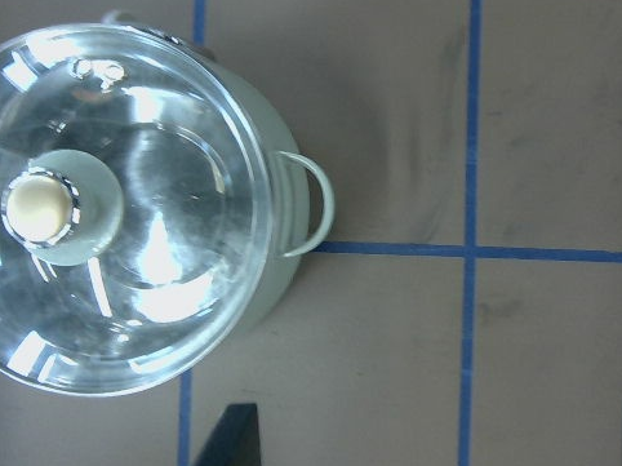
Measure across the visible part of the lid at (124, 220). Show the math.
Actual size ≈ 23.9 cm
Edges: (124, 26), (124, 391)
Size in the image = 391 - 26 = 365 px
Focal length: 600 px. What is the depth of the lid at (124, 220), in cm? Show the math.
Depth = focal length × actual size / size in the image = 600 × 23.9 / 365 = 39.3 cm
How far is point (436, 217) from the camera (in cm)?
51.7
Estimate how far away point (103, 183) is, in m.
0.368
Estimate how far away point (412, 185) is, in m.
0.518
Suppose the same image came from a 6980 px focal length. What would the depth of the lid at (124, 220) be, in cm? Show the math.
Depth = focal length × actual size / size in the image = 6980 × 23.9 / 365 = 457.0 cm
